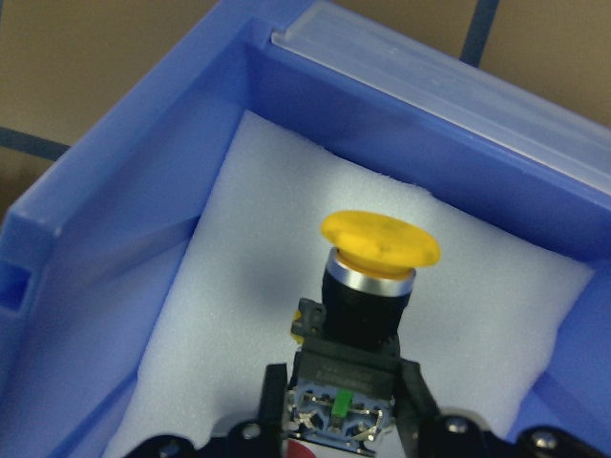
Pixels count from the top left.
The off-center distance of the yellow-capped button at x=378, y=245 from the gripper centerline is 1 cm right.
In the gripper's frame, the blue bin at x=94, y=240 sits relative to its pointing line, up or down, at 6 cm up.
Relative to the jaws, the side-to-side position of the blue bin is 7 cm left.
